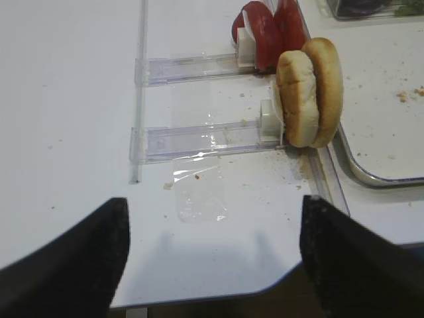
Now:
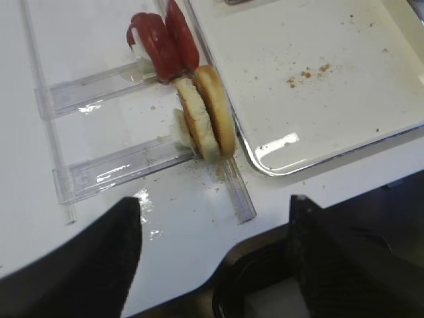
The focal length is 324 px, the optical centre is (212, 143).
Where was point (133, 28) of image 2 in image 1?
[244, 11]
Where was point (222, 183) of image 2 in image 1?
[306, 181]
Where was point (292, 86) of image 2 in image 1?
[402, 101]
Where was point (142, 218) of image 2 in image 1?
[208, 196]
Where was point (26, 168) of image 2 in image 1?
[107, 123]
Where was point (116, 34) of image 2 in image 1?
[221, 30]
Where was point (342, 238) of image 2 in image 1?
on the gripper
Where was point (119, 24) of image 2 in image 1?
[226, 23]
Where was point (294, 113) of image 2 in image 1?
[403, 127]
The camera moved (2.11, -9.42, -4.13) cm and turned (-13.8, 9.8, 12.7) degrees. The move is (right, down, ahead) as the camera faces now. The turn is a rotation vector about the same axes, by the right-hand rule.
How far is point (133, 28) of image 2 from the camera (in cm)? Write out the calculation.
Match in image 1: (244, 11)
Lens distortion: small
Without the rotation = (244, 11) rotated by (13.8, -9.8, -12.7) degrees = (145, -91)
Disparity in y = -91 - 28 = -119 px
Pixels from centre = -91 - 143 = -234 px
Depth = (focal length * move down - pixels from centre * move ahead) / disparity = (324 * (-9.42) - (-234) * (-4.13)) / (-119) = (-3052.08 - 966.42) / (-119) = -4018.5 / (-119) = 33.8 cm
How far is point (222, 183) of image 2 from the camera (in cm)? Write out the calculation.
Match in image 1: (306, 181)
Lens distortion: small
Without the rotation = (306, 181) rotated by (13.8, -9.8, -12.7) degrees = (246, 88)
Disparity in y = 88 - 183 = -95 px
Pixels from centre = 88 - 143 = -55 px
Depth = (focal length * move down - pixels from centre * move ahead) / disparity = (324 * (-9.42) - (-55) * (-4.13)) / (-95) = (-3052.08 - 227.15) / (-95) = -3279.23 / (-95) = 34.5 cm
